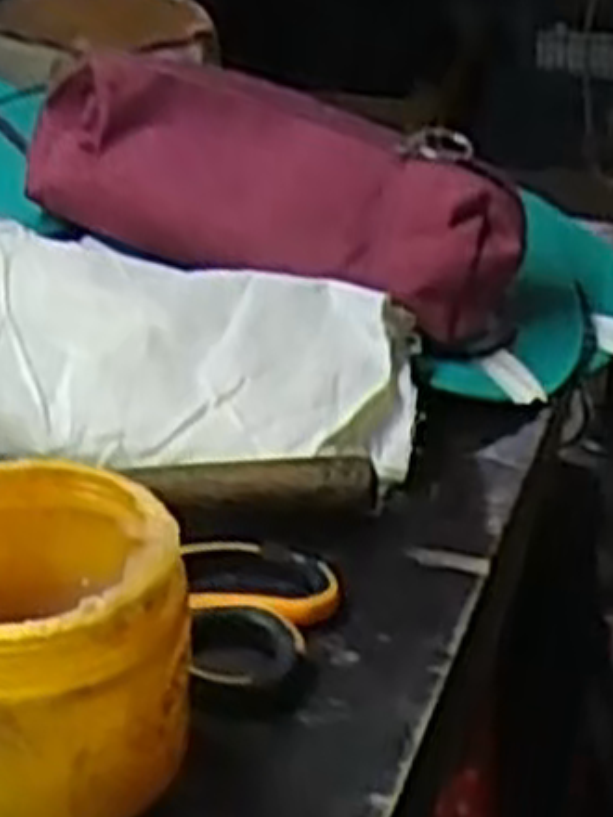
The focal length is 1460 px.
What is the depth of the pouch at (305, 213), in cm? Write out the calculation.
Endpoints: (39, 116), (521, 264)
Real size ≈ 23.0 cm
Size in pixels = √((521 - 39)² + (264 - 116)²) = 504 px
Distance from the camera = focal length × real size / size in pixels = 1460 × 23.0 / 504 = 66.6 cm
